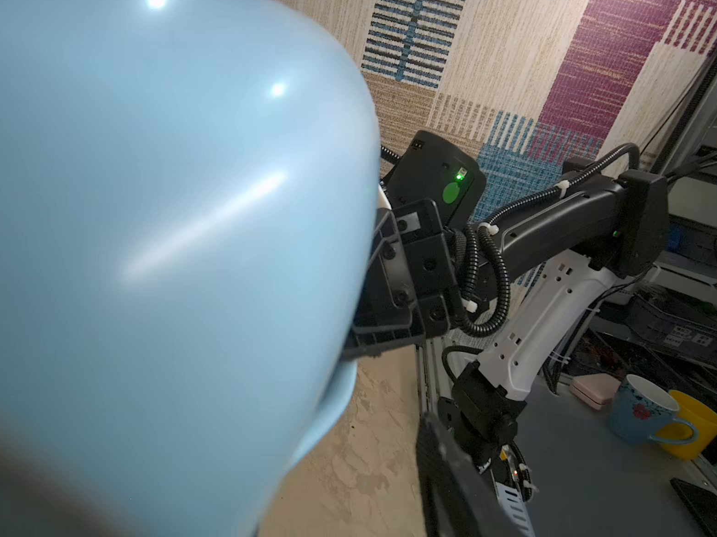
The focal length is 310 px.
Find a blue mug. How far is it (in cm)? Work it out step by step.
Pixel: (646, 407)
Endpoints: (643, 441), (667, 393)
Apparent size = sqrt((667 - 643)**2 + (441 - 393)**2) = 54 px
Real size ~ 10.2 cm
Depth = focal length * real size / apparent size = 310 * 10.2 / 54 = 58.6 cm
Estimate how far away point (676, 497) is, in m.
0.528
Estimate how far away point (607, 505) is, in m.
0.482
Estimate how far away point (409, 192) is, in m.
0.233
